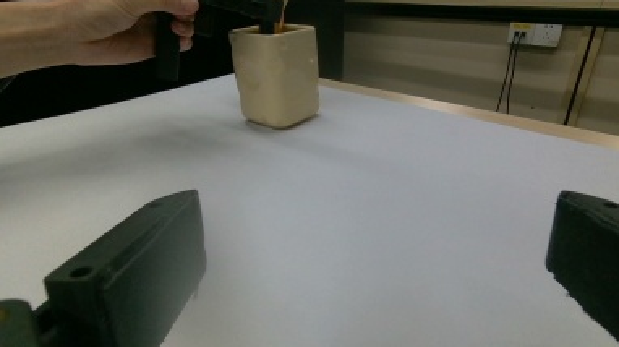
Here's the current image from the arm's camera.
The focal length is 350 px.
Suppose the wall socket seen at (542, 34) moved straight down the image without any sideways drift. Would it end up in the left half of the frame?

no

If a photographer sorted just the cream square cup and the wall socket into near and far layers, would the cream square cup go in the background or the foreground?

the foreground

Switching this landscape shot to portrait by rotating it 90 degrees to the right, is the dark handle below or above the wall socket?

above

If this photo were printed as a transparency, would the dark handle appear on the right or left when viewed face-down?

right

